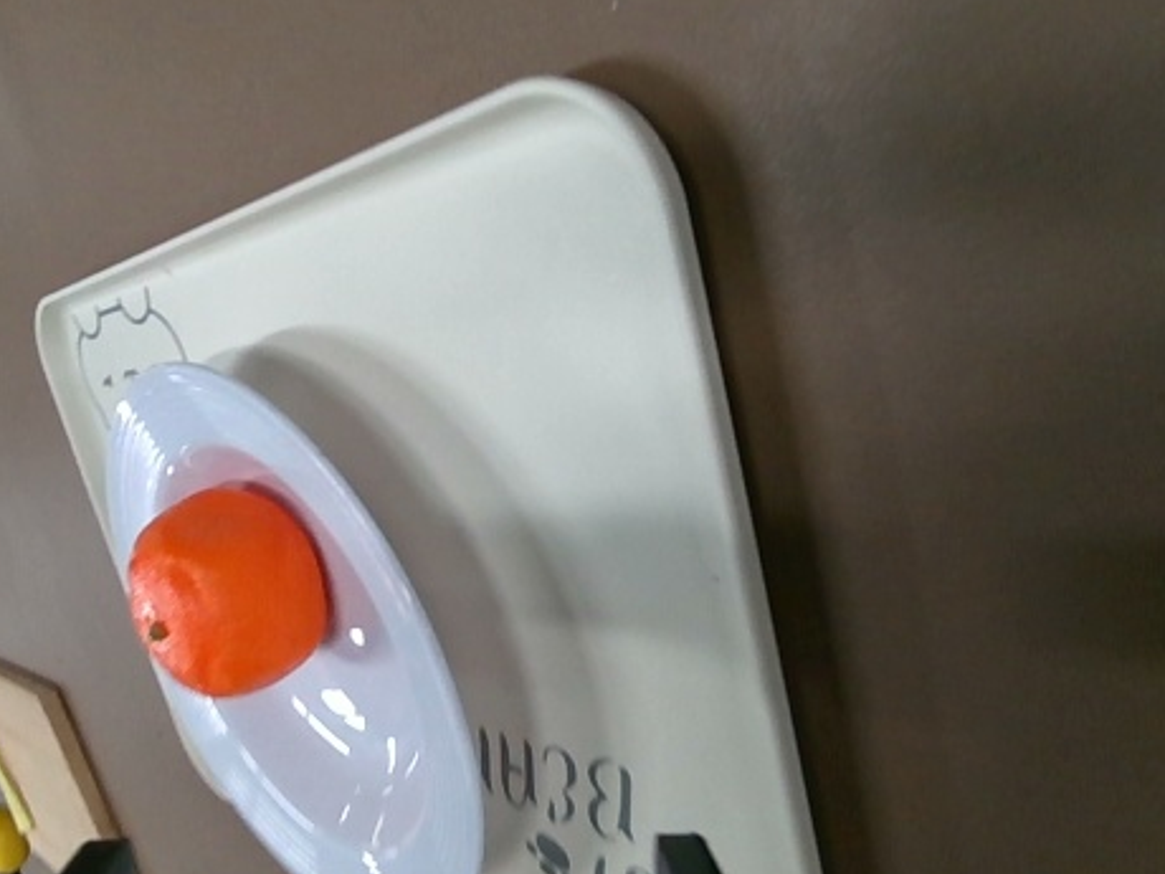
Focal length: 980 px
Estimate the distance between the camera and the plate near (x=345, y=763). Give it in millimeters. Answer: 411
Let me know the depth of the orange near (x=229, y=586). Give it in millimeters. Answer: 330
What's the grasp width for the orange near (x=229, y=586)? Give it in millimeters. Answer: 69
If you stretched a string from the orange near (x=229, y=586) straight to the plate near (x=345, y=763), how long would it be? Give it in millimeters. Answer: 119
